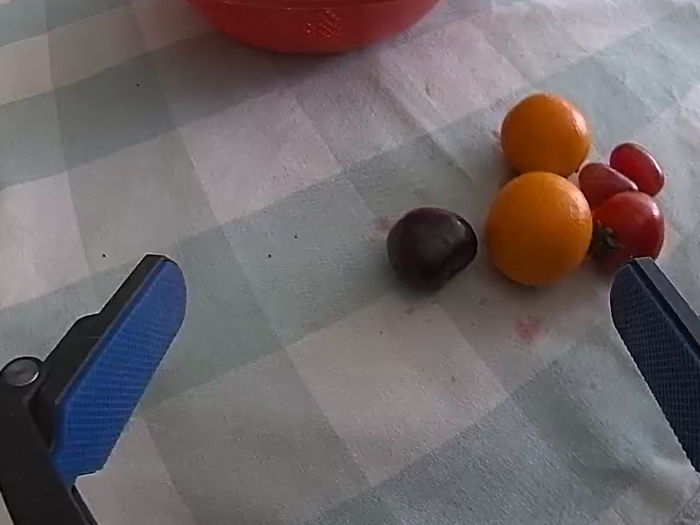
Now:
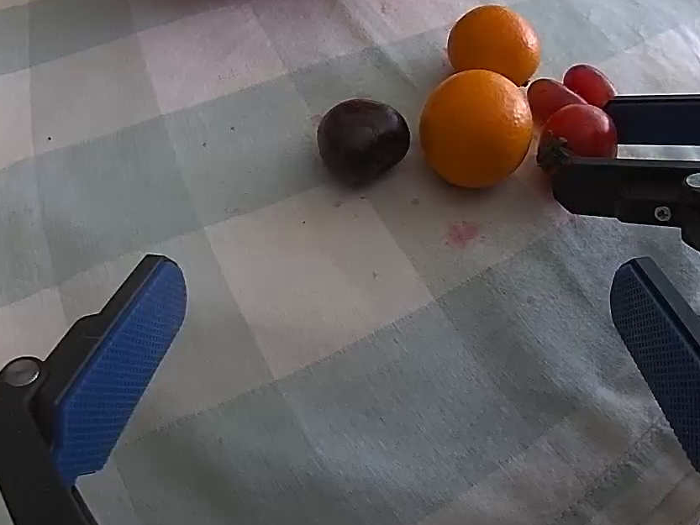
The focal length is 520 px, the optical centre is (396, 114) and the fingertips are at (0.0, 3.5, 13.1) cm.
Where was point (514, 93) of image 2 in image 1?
[575, 195]
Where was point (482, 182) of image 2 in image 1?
[546, 280]
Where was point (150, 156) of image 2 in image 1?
[214, 270]
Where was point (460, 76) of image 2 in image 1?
[522, 179]
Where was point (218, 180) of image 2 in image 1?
[290, 293]
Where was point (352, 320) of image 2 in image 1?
[437, 423]
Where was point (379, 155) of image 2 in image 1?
[450, 264]
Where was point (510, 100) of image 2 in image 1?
[571, 203]
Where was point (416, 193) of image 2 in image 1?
[483, 293]
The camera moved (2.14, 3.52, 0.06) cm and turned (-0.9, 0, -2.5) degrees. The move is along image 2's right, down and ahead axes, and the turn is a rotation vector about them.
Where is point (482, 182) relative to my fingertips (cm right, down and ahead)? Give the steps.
In image 1: (546, 280)
Lens distortion: too large to triangulate
Depth by eye ~ 16.7 cm
Right of the camera = (x - centre x) * depth / focal length = (482 - 396) * 16.7 / 520 = 2.8 cm
Down from the camera = (y - centre y) * depth / focal length = (182 - 114) * 16.7 / 520 = 2.2 cm
Offset = (right, down, depth) - fingertips = (2.8, 2.2, 16.7) - (0.0, 3.5, 13.1) = (2.8, -1.3, 3.6) cm
Between the fingers? no
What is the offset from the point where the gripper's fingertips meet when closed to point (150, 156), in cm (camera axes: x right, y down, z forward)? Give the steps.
In image 1: (214, 270)
Lens distortion: too large to triangulate
Depth by eye ~ 16.9 cm
Right of the camera ~ -8.7 cm
Down from the camera ~ 1.5 cm
Offset = (right, down, depth) - fingertips = (-8.7, 1.5, 16.9) - (0.0, 3.5, 13.1) = (-8.7, -2.0, 3.8) cm
Between the fingers? no
